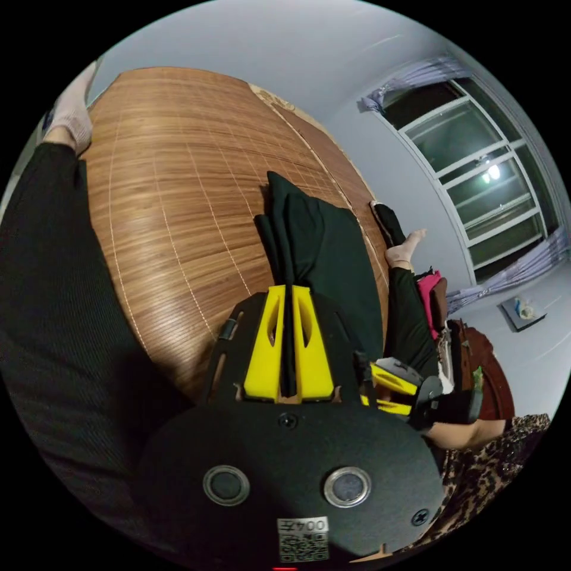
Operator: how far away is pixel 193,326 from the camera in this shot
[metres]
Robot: Maybe 0.187 m.
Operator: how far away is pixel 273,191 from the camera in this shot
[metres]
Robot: Maybe 0.297 m.
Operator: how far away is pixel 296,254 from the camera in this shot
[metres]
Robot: Maybe 0.294 m.
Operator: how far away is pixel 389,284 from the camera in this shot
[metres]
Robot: Maybe 0.694 m.
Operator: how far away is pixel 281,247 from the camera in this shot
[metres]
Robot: Maybe 0.288 m.
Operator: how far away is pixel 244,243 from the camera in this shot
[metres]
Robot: Maybe 0.274 m.
